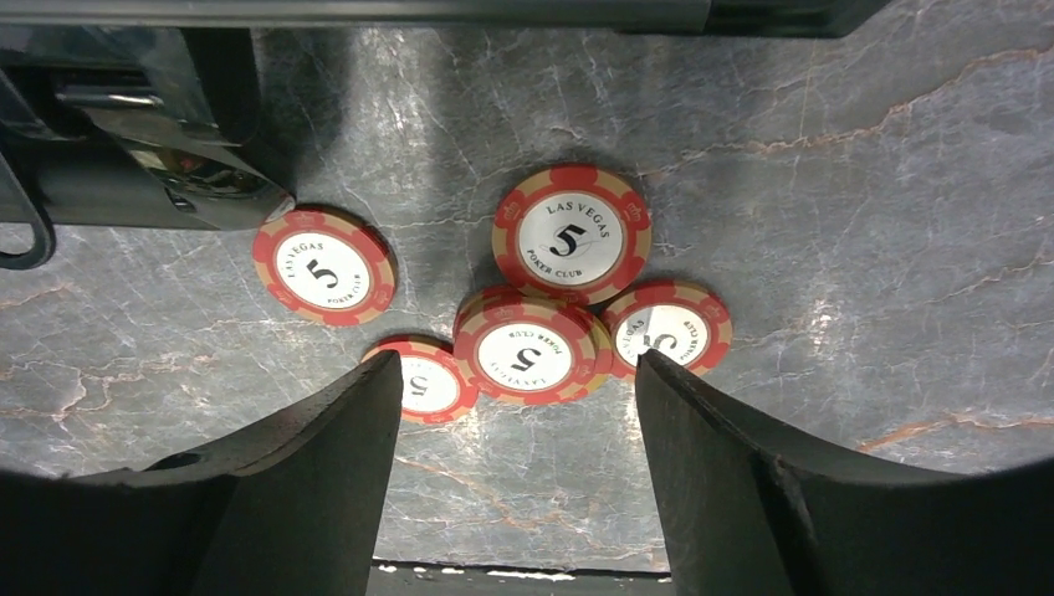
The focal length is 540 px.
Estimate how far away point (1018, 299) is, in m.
0.14
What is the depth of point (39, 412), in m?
0.21
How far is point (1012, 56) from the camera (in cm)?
10.6
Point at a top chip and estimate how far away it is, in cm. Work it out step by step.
Pixel: (572, 222)
Opposite edges: (492, 234), (650, 234)
Span in pixels = 650 - 492 = 158 px
Physical span ≈ 3.9 cm
Depth = focal length · physical span / span in pixels = 540 · 3.9 / 158 = 13.3 cm
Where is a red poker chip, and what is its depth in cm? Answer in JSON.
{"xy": [440, 396], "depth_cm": 17.9}
